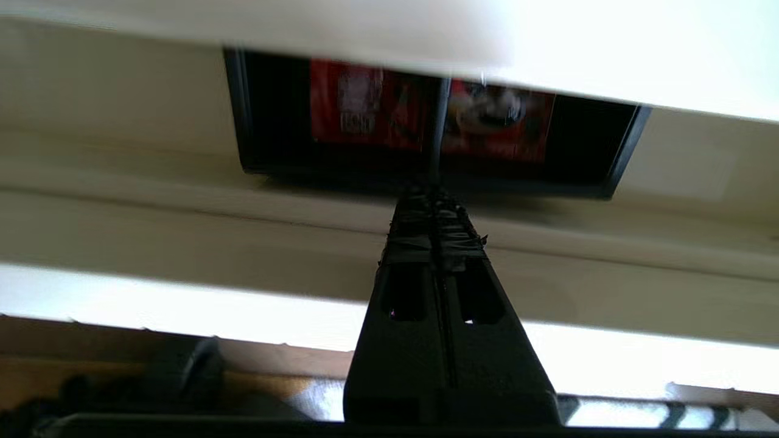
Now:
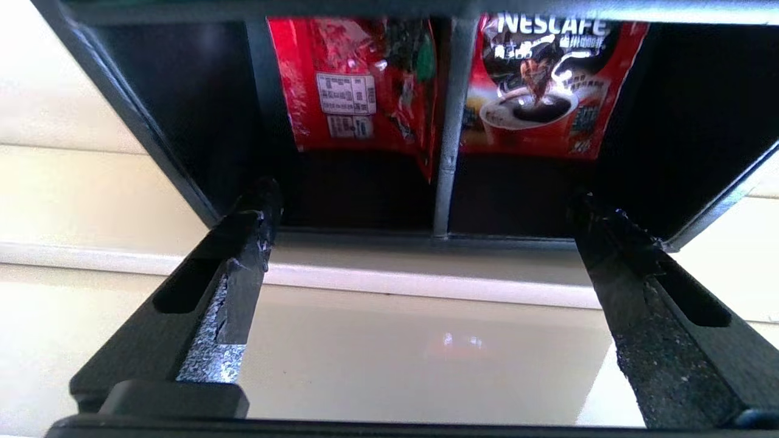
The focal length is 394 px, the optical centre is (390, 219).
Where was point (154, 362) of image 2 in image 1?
on the gripper
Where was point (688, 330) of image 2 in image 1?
on the gripper
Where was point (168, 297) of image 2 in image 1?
on the gripper
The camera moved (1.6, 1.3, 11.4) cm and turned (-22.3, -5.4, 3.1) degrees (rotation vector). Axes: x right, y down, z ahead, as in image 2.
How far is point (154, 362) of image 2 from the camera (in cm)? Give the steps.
Match in image 1: it moves with the camera, so can't triangulate
Depth by eye ≈ 6.5 cm
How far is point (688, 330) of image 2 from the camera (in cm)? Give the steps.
Match in image 1: it moves with the camera, so can't triangulate
Depth by eye ≈ 7.4 cm
